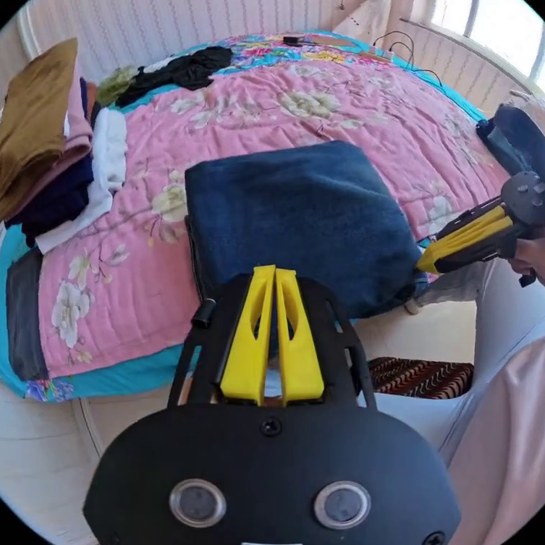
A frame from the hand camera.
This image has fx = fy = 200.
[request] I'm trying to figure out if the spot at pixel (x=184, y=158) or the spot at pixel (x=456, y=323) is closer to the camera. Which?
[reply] spot at pixel (x=184, y=158)
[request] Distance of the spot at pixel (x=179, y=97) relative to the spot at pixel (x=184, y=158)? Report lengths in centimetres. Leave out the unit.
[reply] 38.0
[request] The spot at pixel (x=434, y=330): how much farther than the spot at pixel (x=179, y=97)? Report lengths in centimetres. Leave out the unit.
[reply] 25.5
